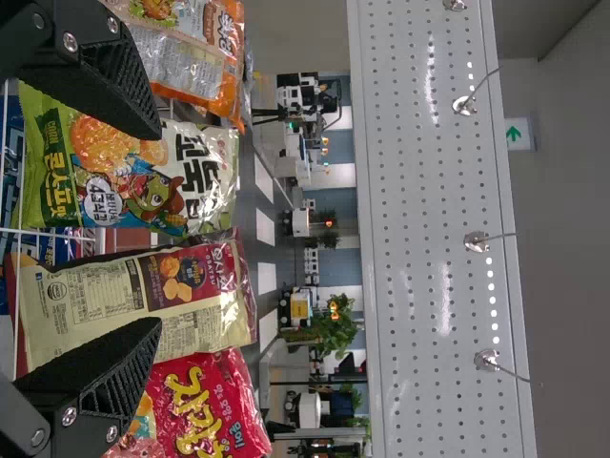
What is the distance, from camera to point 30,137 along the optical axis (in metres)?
0.374

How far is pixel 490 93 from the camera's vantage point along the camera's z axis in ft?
1.584

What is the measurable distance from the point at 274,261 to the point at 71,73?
708.8 centimetres

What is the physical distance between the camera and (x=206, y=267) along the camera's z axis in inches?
17.71

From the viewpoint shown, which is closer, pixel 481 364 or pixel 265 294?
pixel 481 364

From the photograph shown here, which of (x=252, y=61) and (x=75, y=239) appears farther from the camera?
(x=252, y=61)

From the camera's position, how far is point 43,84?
104mm

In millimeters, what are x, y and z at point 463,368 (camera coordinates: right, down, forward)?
(183, 169, 442)

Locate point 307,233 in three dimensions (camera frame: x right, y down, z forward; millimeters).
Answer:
(-41, 138, 8011)

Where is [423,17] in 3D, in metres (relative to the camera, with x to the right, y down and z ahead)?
(0.153, -0.280, 0.498)

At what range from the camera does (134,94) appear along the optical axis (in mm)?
124

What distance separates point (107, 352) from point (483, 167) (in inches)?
18.34

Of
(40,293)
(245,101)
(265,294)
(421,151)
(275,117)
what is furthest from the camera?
(265,294)

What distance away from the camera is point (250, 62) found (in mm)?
1755

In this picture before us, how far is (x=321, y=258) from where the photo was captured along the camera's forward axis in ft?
26.429

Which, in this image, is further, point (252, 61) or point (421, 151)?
point (252, 61)

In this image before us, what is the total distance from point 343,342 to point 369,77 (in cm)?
760.9

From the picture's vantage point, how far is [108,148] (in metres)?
0.399

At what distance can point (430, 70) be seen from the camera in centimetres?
49.0

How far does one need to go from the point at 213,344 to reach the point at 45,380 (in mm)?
359

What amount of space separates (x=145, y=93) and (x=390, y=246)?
1.252 ft

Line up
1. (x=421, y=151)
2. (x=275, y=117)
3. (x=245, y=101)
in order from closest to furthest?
(x=421, y=151) → (x=245, y=101) → (x=275, y=117)

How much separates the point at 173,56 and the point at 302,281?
301.73 inches
